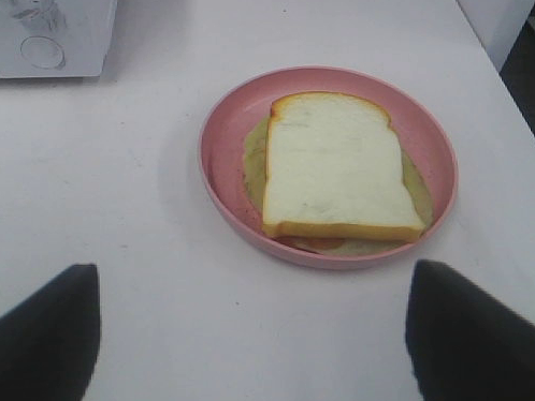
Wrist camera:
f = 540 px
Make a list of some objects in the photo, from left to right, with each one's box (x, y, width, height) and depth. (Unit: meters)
1. pink plate: [200, 66, 258, 203], 0.470 m
2. white bread slice: [262, 92, 162, 149], 0.398 m

